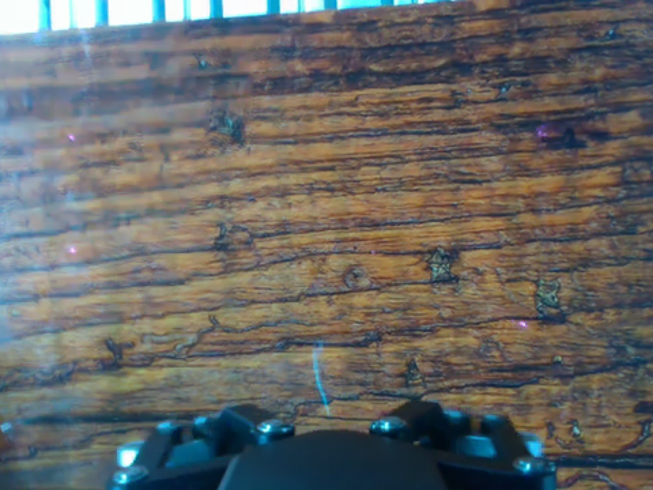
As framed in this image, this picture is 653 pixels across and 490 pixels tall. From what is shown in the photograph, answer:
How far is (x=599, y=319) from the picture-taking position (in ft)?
1.391

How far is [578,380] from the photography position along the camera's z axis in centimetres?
42.4

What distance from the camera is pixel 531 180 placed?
16.78 inches

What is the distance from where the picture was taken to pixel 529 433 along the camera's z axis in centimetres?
42.4

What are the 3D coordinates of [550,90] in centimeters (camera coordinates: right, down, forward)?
(15.7, -10.8, 42.6)

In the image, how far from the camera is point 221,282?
0.431 meters

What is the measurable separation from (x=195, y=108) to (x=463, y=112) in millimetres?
188

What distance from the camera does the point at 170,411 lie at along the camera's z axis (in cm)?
43.1

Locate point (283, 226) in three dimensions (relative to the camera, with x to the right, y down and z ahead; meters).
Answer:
(-0.030, -0.013, 0.430)

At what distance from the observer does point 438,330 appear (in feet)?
1.402

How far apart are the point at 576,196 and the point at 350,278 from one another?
0.168 meters

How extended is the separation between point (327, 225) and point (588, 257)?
18.4cm

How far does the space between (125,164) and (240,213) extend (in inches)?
3.40

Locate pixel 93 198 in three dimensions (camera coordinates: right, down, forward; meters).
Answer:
(-0.162, -0.033, 0.434)

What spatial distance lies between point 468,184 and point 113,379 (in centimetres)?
28.2

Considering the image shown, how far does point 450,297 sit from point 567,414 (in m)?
0.114

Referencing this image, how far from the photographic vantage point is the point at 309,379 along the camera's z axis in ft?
1.408

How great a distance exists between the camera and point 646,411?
42.2 cm
